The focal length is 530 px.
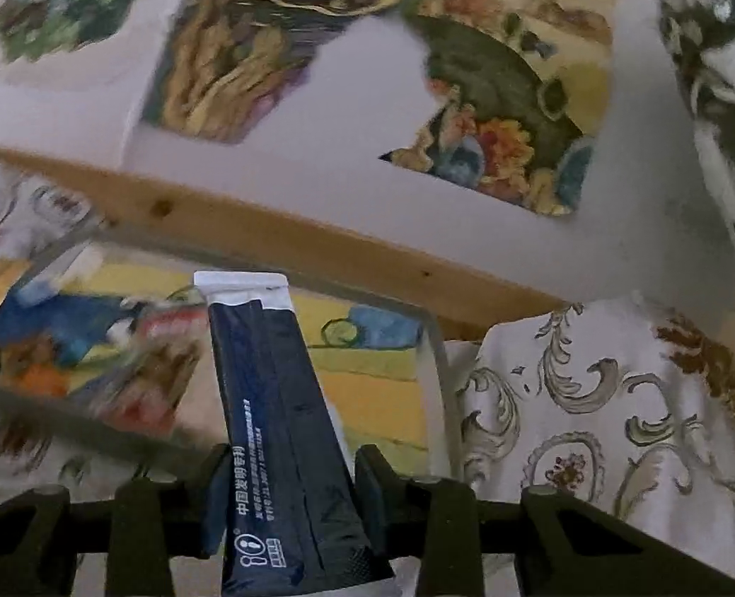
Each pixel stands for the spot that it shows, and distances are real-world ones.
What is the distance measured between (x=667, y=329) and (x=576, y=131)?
28.2cm

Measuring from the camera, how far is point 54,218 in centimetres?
42.1

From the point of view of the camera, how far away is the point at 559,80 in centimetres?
54.8

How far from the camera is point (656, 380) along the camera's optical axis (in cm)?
31.8

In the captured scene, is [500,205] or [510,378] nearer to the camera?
[510,378]

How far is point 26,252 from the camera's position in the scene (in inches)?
14.80

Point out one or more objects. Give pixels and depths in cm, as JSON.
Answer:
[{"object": "long dark blue stick sachet", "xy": [282, 401], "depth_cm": 14.6}]

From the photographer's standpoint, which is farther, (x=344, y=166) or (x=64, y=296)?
(x=344, y=166)

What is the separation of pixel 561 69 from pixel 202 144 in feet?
1.386

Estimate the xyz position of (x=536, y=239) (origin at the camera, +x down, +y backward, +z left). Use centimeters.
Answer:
(-6.7, -57.3, -19.1)

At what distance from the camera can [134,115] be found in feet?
1.812

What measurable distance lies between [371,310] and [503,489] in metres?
0.221

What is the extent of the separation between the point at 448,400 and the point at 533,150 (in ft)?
1.098

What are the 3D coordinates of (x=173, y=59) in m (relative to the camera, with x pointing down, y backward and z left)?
(-0.285, -0.545, 0.217)

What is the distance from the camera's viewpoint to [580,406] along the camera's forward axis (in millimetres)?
349

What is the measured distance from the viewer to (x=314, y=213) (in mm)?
571

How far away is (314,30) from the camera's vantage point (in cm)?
54.4

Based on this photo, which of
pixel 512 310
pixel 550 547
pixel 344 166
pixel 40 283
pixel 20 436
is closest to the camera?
pixel 550 547
